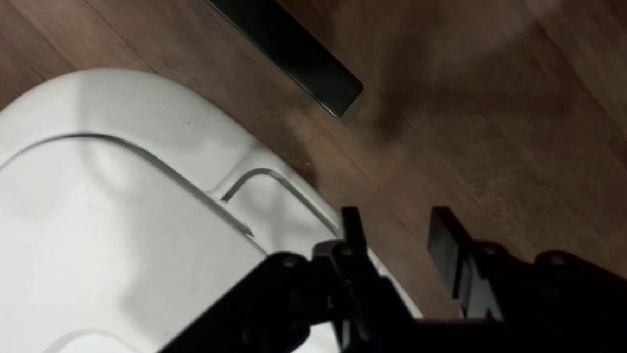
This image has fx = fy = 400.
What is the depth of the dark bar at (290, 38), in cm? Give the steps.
Physical size: about 8.5 cm
Edges: (271, 61), (302, 26)
Apparent size = sqrt((302 - 271)^2 + (61 - 26)^2) = 47 px
Distance from the camera = focal length * physical size / apparent size = 400 * 8.5 / 47 = 72.3 cm
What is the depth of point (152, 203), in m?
0.214
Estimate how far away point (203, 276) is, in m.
0.222
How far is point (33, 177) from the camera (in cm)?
20.4
